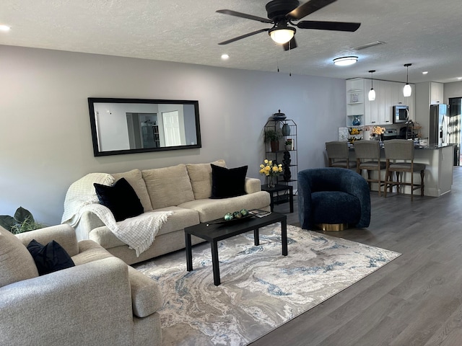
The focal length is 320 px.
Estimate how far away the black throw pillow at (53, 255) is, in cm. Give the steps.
Edge pixels: (34, 239), (49, 273)
True span ≈ 24.4 cm
Span in pixels = √((49 − 34)² + (273 − 239)²) = 37 px
Distance = focal length × true span ÷ span in pixels = 320 × 24.4 ÷ 37 = 211.0 cm
